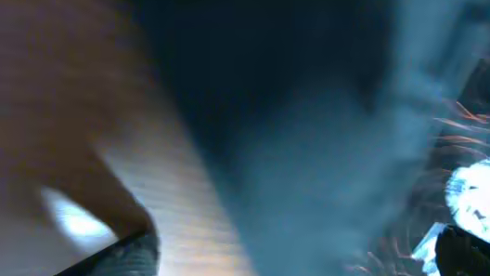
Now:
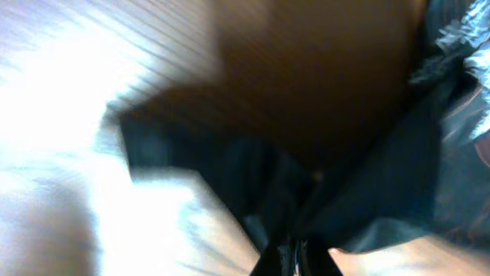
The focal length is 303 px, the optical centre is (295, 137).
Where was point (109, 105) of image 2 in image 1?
out of view
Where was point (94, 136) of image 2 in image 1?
out of view
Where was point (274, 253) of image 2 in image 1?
on the gripper
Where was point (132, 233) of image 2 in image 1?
out of view
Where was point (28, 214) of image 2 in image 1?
out of view
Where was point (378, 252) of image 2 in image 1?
out of view
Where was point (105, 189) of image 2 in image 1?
out of view
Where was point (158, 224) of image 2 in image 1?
out of view
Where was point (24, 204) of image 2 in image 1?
out of view
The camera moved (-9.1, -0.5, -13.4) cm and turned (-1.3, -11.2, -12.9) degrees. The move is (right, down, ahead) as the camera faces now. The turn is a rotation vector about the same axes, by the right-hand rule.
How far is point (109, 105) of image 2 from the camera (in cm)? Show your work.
In image 1: out of view, so can't triangulate
Depth ≈ 15.8 cm
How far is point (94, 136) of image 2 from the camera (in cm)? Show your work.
In image 1: out of view, so can't triangulate
Depth ≈ 16.3 cm
